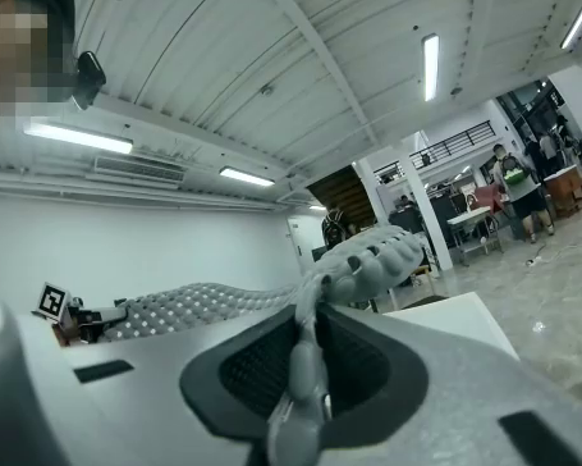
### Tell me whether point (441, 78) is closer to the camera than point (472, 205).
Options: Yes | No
Yes

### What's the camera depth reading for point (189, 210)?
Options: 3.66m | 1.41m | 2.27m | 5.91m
3.66m

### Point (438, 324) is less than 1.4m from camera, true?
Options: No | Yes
Yes

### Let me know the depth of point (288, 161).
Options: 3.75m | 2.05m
3.75m

